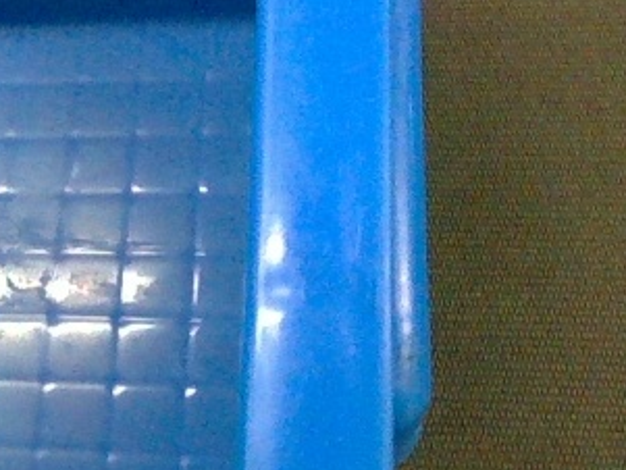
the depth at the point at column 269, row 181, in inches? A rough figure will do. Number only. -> 3
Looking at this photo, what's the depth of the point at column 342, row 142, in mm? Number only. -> 85
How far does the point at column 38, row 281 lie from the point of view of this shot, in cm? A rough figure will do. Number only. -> 25
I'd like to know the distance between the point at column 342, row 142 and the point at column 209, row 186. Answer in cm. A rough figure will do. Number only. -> 18
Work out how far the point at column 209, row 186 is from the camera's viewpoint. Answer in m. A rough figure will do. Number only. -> 0.26
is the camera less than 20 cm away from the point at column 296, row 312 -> yes
